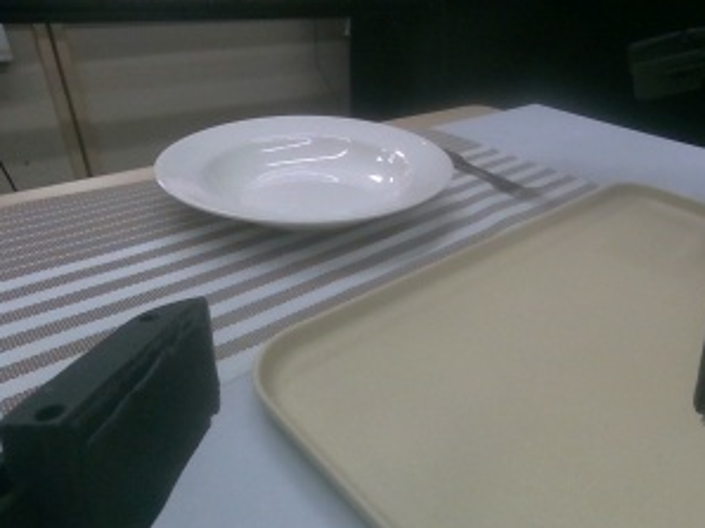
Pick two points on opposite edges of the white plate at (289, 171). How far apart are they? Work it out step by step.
True size ≈ 20.5 cm
Edges: (154, 172), (450, 172)
Size in the image = 450 - 154 = 296 px
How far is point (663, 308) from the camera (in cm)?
29.8
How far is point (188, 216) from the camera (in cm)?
36.1
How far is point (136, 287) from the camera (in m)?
0.288
